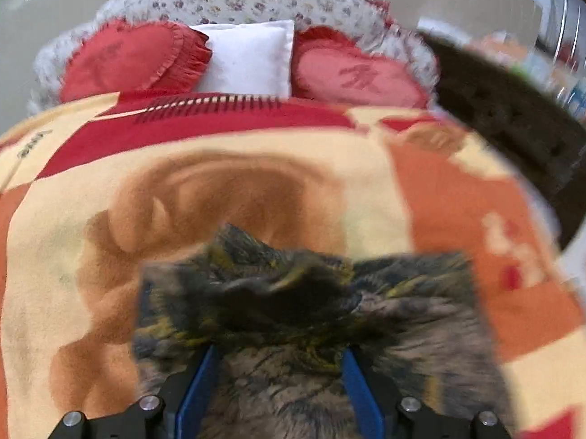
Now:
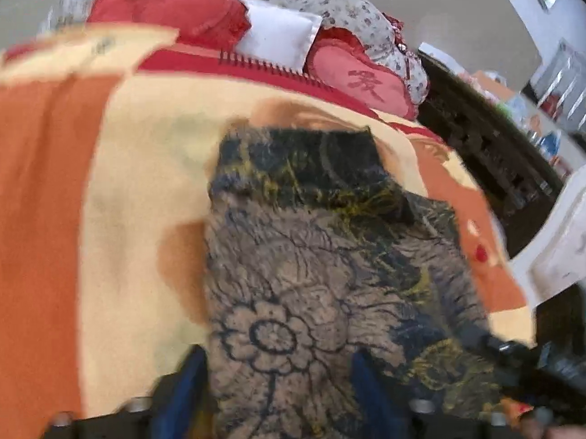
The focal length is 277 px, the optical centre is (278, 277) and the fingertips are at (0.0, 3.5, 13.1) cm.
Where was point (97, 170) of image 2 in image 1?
[6, 299]
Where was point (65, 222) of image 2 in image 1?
out of view
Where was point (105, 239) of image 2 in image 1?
[16, 365]
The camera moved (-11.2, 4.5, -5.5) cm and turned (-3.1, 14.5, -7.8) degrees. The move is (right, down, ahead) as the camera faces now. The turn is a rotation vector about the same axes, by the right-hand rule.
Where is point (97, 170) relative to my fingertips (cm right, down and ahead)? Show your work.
In image 1: (6, 299)
Lens distortion: too large to triangulate
Depth by eye ≈ 12.9 cm
Right of the camera ≈ -10.7 cm
Down from the camera ≈ -6.4 cm
Offset = (right, down, depth) - fingertips = (-10.7, -6.4, 12.9) - (0.0, 3.5, 13.1) = (-10.7, -9.9, -0.2) cm
Between the fingers? no
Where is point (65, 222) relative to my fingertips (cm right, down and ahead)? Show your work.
In image 1: out of view, so can't triangulate
Depth by eye ≈ 11.1 cm
Right of the camera ≈ -11.1 cm
Down from the camera ≈ -2.9 cm
Offset = (right, down, depth) - fingertips = (-11.1, -2.9, 11.1) - (0.0, 3.5, 13.1) = (-11.1, -6.4, -2.0) cm
Between the fingers? no
